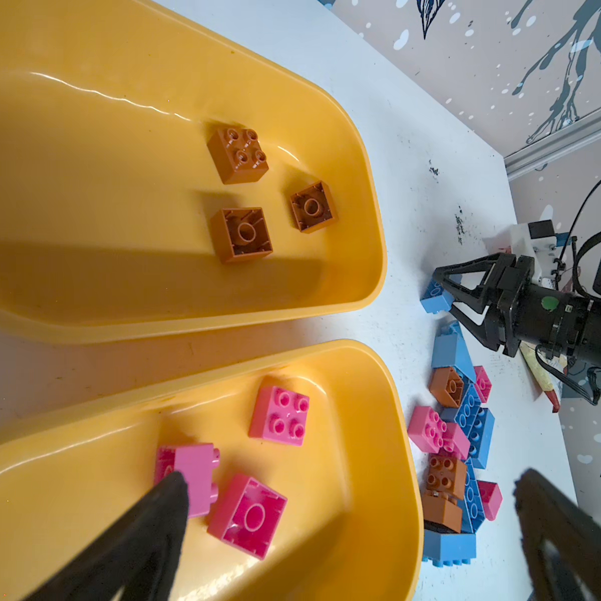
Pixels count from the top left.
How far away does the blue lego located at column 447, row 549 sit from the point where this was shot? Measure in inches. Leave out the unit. 11.8
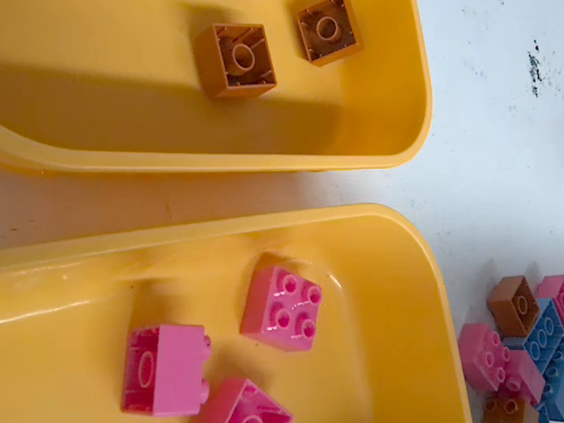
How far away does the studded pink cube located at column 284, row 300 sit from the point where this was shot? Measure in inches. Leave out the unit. 10.2
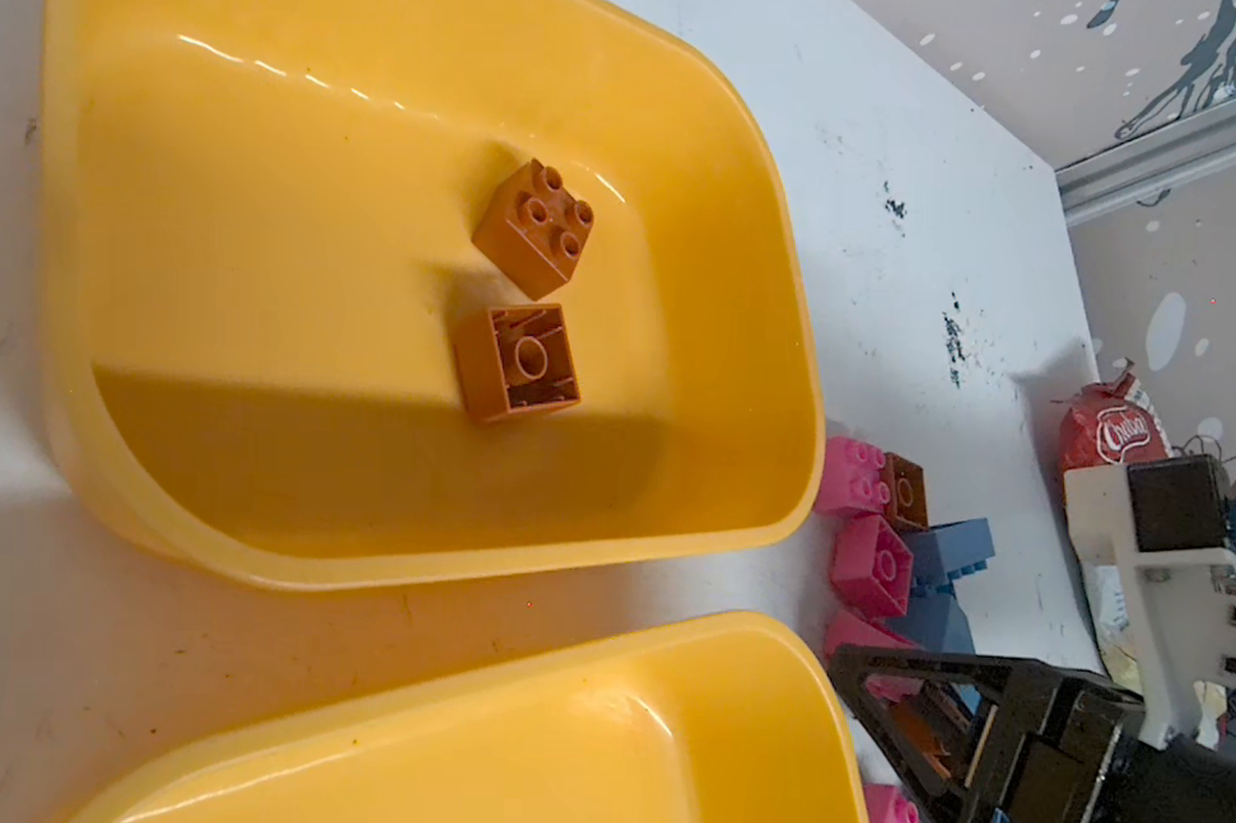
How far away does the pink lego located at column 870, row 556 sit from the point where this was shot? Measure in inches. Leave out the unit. 15.3
